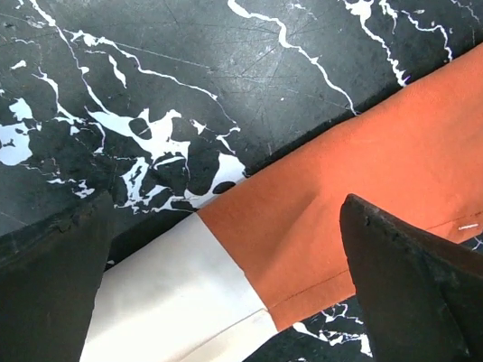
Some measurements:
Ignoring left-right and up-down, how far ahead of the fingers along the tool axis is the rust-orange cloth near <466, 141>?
42 mm.
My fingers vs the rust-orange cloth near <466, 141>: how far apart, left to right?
It's 115 mm to the right.
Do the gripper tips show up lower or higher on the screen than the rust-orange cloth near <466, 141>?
The gripper tips are lower in the picture.
